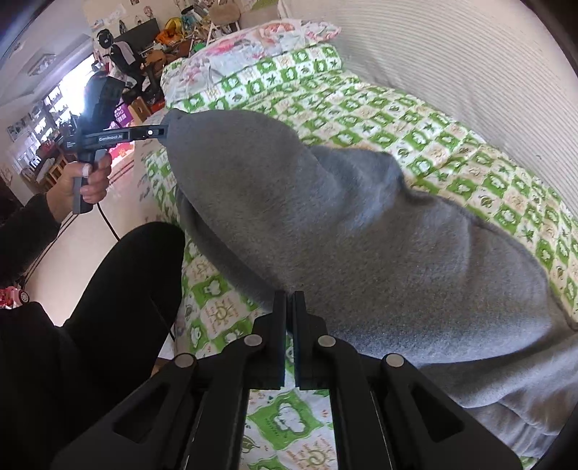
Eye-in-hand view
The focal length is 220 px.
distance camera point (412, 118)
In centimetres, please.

32 cm

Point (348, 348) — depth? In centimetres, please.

7 cm

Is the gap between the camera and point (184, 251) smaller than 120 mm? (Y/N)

N

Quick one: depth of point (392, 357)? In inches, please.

3 in

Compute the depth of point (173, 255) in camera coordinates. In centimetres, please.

28 cm

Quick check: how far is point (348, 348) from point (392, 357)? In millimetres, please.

18 mm

